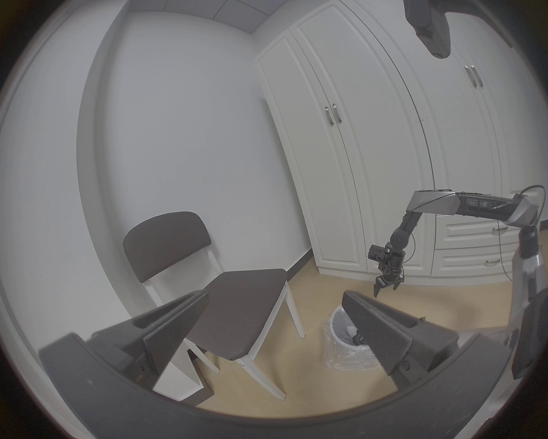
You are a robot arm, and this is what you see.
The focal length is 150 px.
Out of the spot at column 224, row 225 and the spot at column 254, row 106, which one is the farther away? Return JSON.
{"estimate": "spot at column 254, row 106"}
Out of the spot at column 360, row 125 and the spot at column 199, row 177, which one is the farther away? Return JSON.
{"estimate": "spot at column 199, row 177"}
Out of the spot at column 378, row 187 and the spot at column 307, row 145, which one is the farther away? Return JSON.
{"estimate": "spot at column 307, row 145"}
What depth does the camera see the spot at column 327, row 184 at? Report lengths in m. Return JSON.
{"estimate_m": 0.841}
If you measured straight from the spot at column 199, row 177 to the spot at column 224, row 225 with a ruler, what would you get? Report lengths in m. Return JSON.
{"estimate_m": 0.311}
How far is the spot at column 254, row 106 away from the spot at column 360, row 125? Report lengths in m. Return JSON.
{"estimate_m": 0.902}
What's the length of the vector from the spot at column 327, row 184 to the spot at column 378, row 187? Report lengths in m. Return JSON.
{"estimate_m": 0.290}
